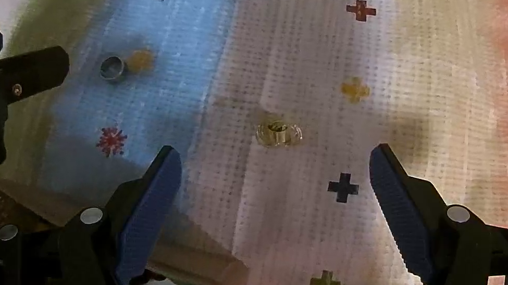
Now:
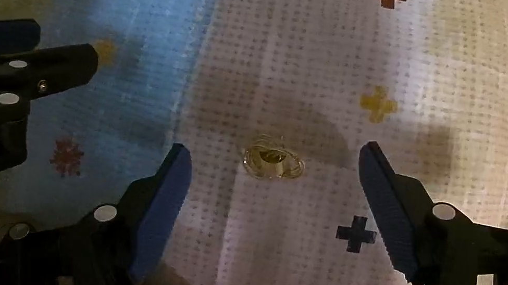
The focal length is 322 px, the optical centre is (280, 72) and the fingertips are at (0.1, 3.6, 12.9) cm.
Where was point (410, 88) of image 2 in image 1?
[378, 77]
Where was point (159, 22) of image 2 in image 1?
[189, 36]
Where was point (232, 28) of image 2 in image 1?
[245, 39]
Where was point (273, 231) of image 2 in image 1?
[279, 187]
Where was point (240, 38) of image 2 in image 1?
[251, 47]
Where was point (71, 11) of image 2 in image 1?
[111, 28]
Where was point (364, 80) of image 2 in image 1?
[343, 73]
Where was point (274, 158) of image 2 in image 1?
[278, 128]
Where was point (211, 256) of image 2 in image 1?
[231, 211]
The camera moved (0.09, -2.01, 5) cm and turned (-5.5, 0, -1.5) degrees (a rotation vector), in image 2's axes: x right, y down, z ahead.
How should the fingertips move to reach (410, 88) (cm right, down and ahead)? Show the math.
Same point in image 1: (378, 77)
Lens distortion: small
Corrected for the turn = (378, 77) rotated by (5.5, 0, 1.5) degrees = (379, 49)
Disparity in y = 49 - 88 = -39 px
Pixels from centre = 49 - 72 = -23 px
Depth = (focal length · move down - pixels from centre · move ahead) / disparity = (322 · (-2.01) - (-23) · 5) / (-39) = (-647.22 - (-115)) / (-39) = -532.22 / (-39) = 13.6 cm
Right of the camera ≈ 5.8 cm
Down from the camera ≈ 0.7 cm
From the fingertips = (right, down, depth) - fingertips = (5.8, 0.7, 13.6) - (0.1, 3.6, 12.9) = (5.7, -2.9, 0.7) cm
Would the fingertips close on that exact spot? no
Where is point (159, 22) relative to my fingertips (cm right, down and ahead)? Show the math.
Same point in image 1: (189, 36)
Lens distortion: too large to triangulate
Estimated depth ≈ 15.3 cm
Right of the camera ≈ -6.1 cm
Down from the camera ≈ -2.5 cm
From the fingertips = (right, down, depth) - fingertips = (-6.1, -2.5, 15.3) - (0.1, 3.6, 12.9) = (-6.2, -6.1, 2.4) cm
Would the fingertips close on that exact spot? no
